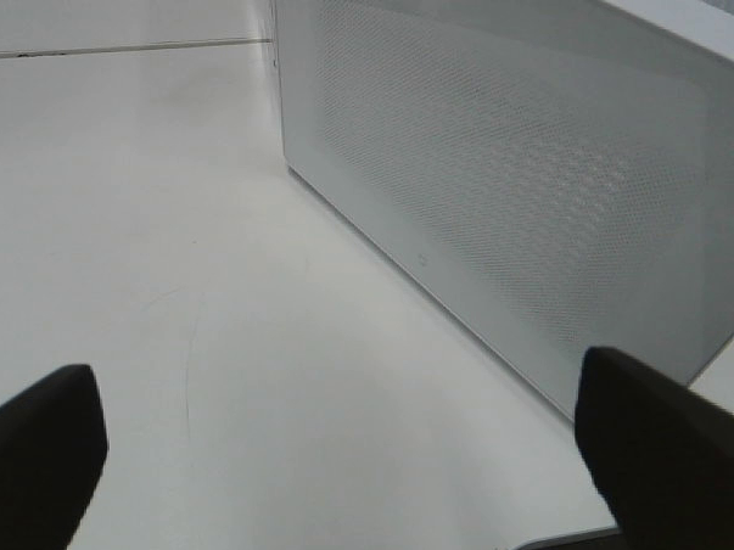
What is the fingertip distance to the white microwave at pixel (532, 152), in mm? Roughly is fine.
208
